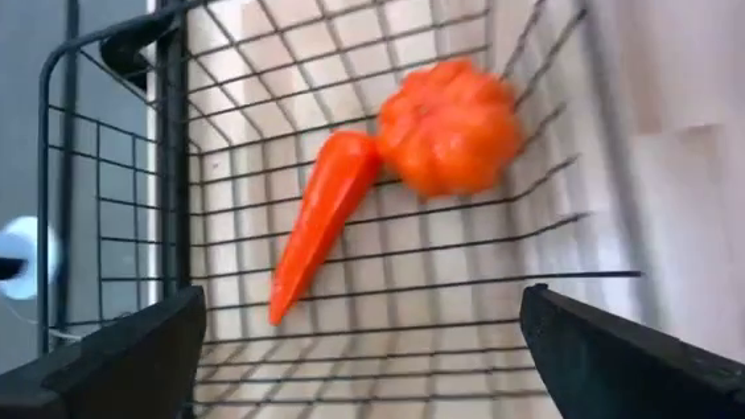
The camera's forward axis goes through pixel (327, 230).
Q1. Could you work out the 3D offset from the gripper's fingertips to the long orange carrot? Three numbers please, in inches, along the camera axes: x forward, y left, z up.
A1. (6.8, 0.5, 1.1)

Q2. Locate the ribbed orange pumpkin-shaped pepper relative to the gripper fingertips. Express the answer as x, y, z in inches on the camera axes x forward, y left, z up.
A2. (5.0, -2.3, 3.0)

